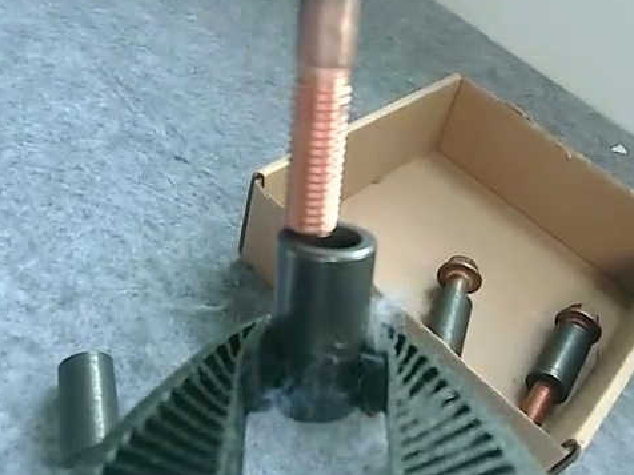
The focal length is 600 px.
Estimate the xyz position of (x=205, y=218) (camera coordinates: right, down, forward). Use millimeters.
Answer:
(-52, -9, 284)

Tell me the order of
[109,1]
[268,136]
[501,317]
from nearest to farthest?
1. [501,317]
2. [268,136]
3. [109,1]

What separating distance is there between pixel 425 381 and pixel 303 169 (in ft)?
0.138

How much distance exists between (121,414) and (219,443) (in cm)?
13.9

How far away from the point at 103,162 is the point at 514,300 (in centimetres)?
20.9

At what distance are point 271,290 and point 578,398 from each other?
0.132 meters

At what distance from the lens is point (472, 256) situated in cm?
30.1

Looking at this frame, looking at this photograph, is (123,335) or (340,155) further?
(123,335)

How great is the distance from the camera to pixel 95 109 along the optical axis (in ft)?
1.047

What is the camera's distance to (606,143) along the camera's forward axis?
1.337 ft

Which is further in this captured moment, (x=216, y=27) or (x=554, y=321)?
(x=216, y=27)

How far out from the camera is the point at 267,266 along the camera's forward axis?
25.7 cm

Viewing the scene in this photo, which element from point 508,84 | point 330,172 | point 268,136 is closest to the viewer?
point 330,172

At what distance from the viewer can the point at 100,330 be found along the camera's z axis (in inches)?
9.23

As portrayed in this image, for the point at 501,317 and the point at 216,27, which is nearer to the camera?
the point at 501,317

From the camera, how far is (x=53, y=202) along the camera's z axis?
271mm

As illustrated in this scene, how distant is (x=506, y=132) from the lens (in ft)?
1.038

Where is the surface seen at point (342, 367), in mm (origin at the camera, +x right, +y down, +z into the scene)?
(5, 24, 111)

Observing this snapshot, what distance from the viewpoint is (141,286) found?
251mm

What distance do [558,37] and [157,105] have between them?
11.72 inches

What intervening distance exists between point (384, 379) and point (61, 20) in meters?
0.344

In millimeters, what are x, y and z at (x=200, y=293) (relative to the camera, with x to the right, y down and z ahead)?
(-48, 23, 254)

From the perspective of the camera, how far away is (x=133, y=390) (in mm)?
221
